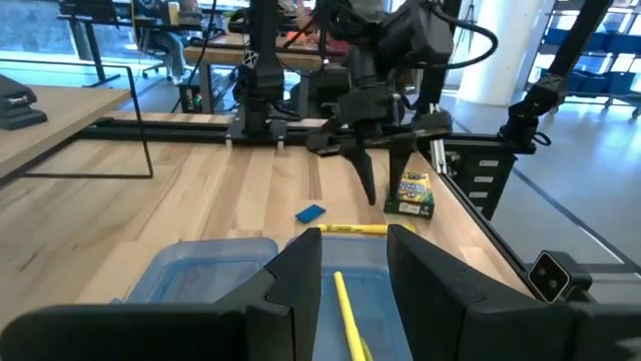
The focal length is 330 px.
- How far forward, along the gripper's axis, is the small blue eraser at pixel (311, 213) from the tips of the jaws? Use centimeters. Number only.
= 34.4
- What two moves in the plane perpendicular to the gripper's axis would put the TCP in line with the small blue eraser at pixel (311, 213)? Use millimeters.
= left: 29, then down: 151
